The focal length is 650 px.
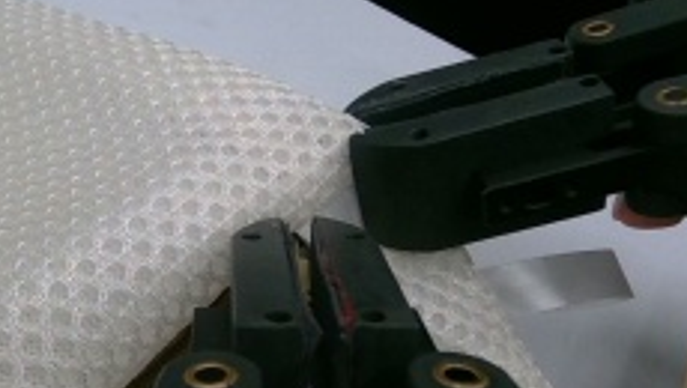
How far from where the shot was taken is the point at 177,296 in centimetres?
9.8

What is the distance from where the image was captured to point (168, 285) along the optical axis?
0.097m

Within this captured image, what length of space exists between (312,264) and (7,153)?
8.5 cm

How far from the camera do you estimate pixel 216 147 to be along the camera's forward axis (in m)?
0.111

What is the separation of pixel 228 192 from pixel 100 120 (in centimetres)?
4.0

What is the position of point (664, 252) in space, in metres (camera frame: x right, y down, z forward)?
(0.133, 0.025, 0.299)

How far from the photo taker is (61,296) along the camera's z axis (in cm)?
9.1

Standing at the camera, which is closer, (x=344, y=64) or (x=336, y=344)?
(x=336, y=344)

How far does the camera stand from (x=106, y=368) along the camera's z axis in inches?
3.67

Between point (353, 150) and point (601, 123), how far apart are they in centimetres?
4.5

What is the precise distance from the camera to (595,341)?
244 mm

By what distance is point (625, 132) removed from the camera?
0.432ft

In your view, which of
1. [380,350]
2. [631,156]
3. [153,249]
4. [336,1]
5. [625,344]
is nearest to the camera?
[380,350]

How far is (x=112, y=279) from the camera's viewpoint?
9.4 cm

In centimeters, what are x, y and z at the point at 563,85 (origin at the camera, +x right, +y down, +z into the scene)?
(4.2, -2.1, 13.6)

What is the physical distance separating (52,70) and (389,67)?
0.614 feet

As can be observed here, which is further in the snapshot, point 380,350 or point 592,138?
point 592,138

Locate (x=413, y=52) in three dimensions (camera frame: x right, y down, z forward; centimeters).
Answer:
(3.3, -6.9, 33.5)

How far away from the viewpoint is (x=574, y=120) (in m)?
0.129

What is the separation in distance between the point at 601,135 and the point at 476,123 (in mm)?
23

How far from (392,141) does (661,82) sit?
0.050 metres

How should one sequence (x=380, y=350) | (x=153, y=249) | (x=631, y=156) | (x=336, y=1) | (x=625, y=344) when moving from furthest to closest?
(x=336, y=1), (x=625, y=344), (x=631, y=156), (x=153, y=249), (x=380, y=350)

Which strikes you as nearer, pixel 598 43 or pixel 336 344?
pixel 336 344
